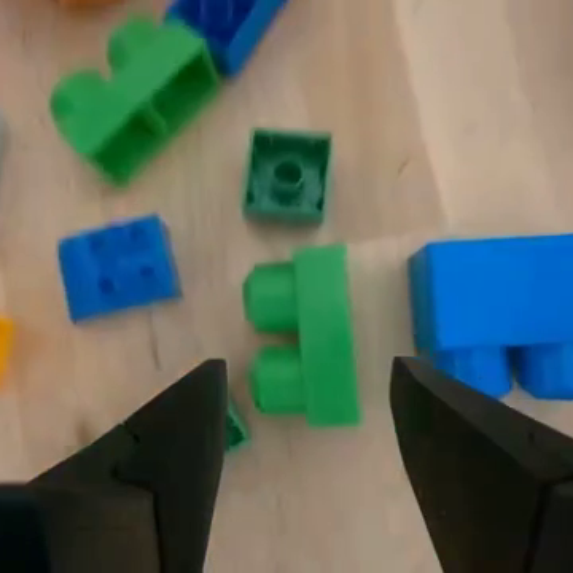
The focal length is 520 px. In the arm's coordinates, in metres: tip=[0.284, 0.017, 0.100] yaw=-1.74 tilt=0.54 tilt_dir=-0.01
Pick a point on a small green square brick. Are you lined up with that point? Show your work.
Small green square brick: at (287, 172)
Where the gripper would land: (305, 377)
Offset right in the image ≈ -0.006 m
Offset up in the image ≈ 0.076 m
Image right, in the arm's axes = (cos(yaw), sin(yaw)) = (cos(-1.74), sin(-1.74)) = (-0.168, -0.986)
Image up, in the arm's axes = (-sin(yaw), cos(yaw)) = (0.986, -0.168)
Move = offset right * image right + offset up * image up = -0.006 * (-0.168, -0.986) + 0.076 * (0.986, -0.168) = (0.076, -0.007) m
New position = tip + move = (0.284, 0.017) + (0.076, -0.007) = (0.360, 0.010) m
Length of the move = sqrt(0.076^2 + (-0.007)^2) = 0.076 m
Lined up (within 0.02 m)? 0.076 >= 0.02, so no
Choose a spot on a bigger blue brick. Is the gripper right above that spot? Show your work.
Bigger blue brick: at (518, 312)
Where the gripper would land: (305, 377)
Offset right in the image ≈ 0.071 m
Offset up in the image ≈ 0.021 m
Image right, in the arm's axes = (cos(yaw), sin(yaw)) = (cos(-1.74), sin(-1.74)) = (-0.168, -0.986)
Image up, in the arm's axes = (-sin(yaw), cos(yaw)) = (0.986, -0.168)
Move = offset right * image right + offset up * image up = 0.071 * (-0.168, -0.986) + 0.021 * (0.986, -0.168) = (0.009, -0.074) m
New position = tip + move = (0.284, 0.017) + (0.009, -0.074) = (0.293, -0.057) m
Length of the move = sqrt(0.009^2 + (-0.074)^2) = 0.075 m
Lined up (within 0.02 m)? 0.075 >= 0.02, so no
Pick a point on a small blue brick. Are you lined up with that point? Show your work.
Small blue brick: at (115, 265)
Where the gripper would land: (305, 377)
Offset right in the image ≈ -0.071 m
Offset up in the image ≈ 0.042 m
Image right, in the arm's axes = (cos(yaw), sin(yaw)) = (cos(-1.74), sin(-1.74)) = (-0.168, -0.986)
Image up, in the arm's axes = (-sin(yaw), cos(yaw)) = (0.986, -0.168)
Move = offset right * image right + offset up * image up = -0.071 * (-0.168, -0.986) + 0.042 * (0.986, -0.168) = (0.053, 0.063) m
New position = tip + move = (0.284, 0.017) + (0.053, 0.063) = (0.337, 0.080) m
Length of the move = sqrt(0.053^2 + 0.063^2) = 0.082 m
Lined up (within 0.02 m)? 0.082 >= 0.02, so no
